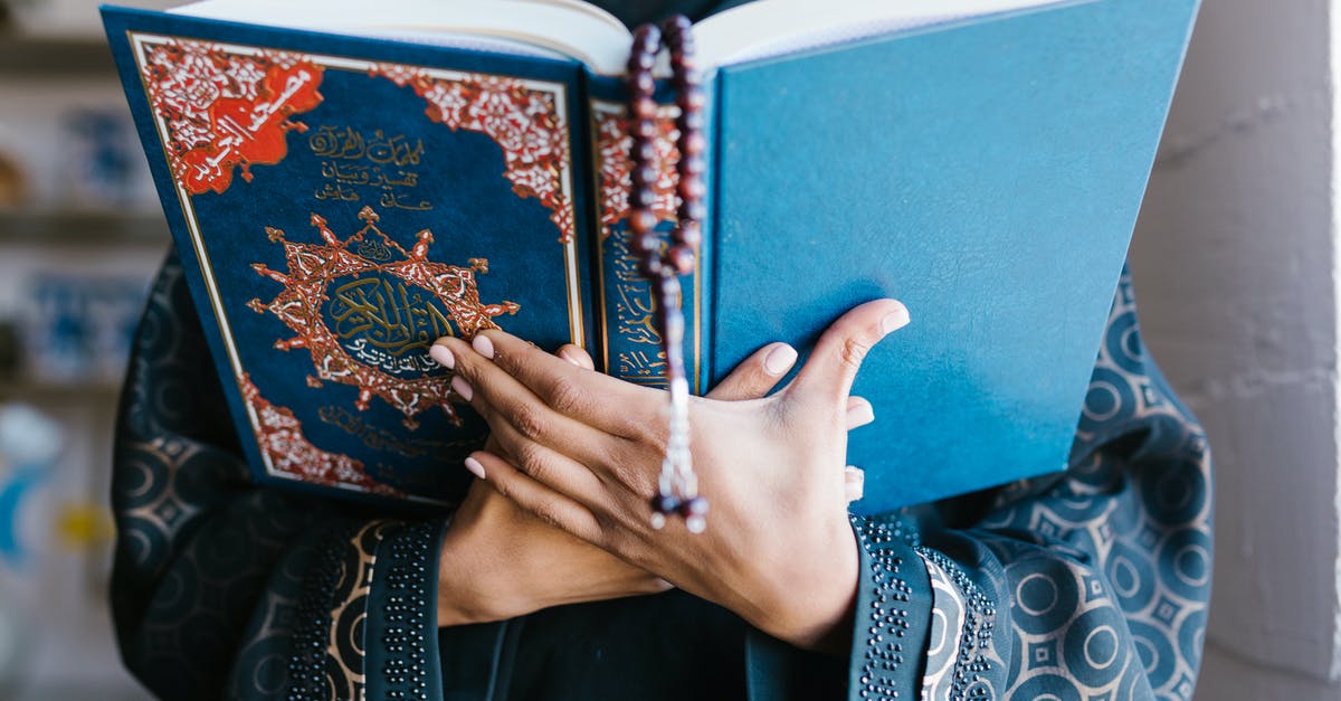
Query: Depth estimate for the decorative book cover @ (362, 238), please.
Result: Close to 59.7 cm.
Query: Who's closer to the camera, the bead string or the sleeve @ (248, 549)?
Result: Going with the bead string.
Query: Work out how far the book spine is from the camera's viewpoint.
Result: I'd estimate 57.3 cm.
